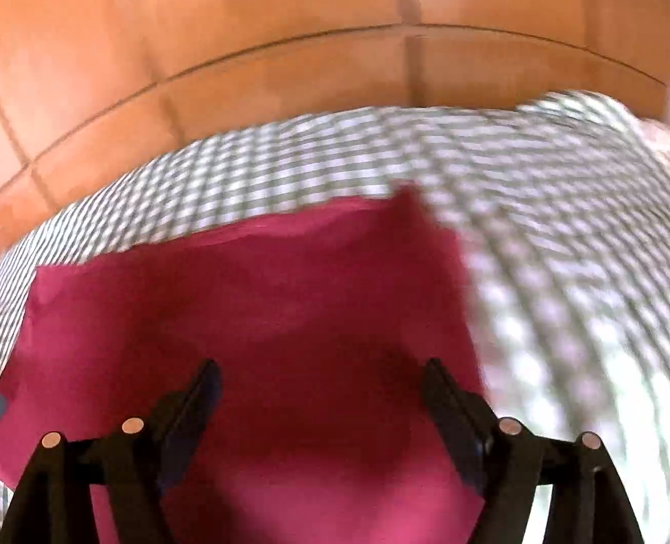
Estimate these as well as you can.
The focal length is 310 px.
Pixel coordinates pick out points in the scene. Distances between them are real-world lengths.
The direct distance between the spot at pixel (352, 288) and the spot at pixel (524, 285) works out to 120 millimeters.
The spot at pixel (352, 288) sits 188 millimeters from the camera.
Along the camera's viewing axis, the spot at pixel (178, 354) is 177 millimeters out.
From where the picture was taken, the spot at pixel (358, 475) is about 119 millimeters away.
